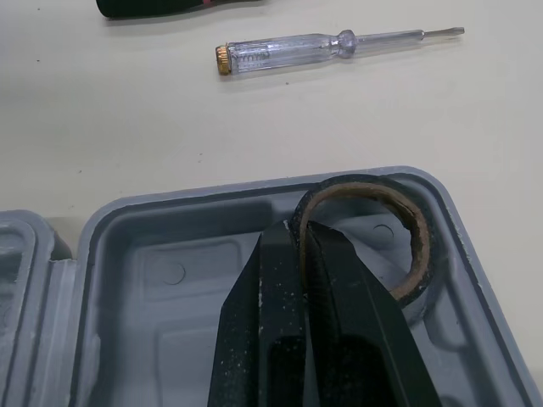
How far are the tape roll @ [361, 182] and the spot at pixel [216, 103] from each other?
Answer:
8.7 cm
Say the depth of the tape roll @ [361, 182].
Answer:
9.8 cm
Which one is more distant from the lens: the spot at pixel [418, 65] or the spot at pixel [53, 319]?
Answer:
the spot at pixel [418, 65]
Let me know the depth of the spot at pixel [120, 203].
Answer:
10.5 cm
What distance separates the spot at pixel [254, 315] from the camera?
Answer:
6.2 cm
